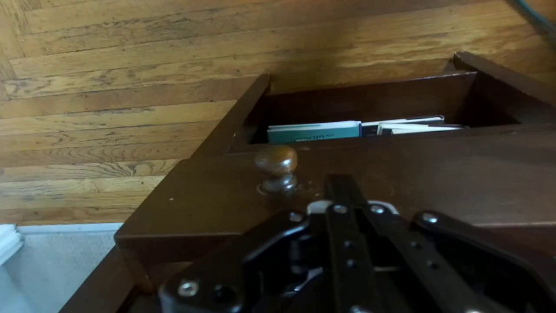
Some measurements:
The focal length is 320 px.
### Is the round wooden knob at pixel (278, 161) more remote from the camera than the point at (309, 17)?
No.

### Is the point at (527, 271) more remote from the camera than the point at (76, 186)?
No.

### Is the point at (100, 300) more remote from the camera than the point at (313, 297)?
Yes.

### camera to the point at (20, 26) distance pls
(in inches)
31.4

### Is distance camera to the point at (109, 152) smaller than 20 inches?
No.

### Measure how far the point at (100, 300) and the point at (109, 152) are from each other. (in inches)
33.2

### Q: distance between the round wooden knob at pixel (278, 161) and the point at (313, 297) in inches?
4.4

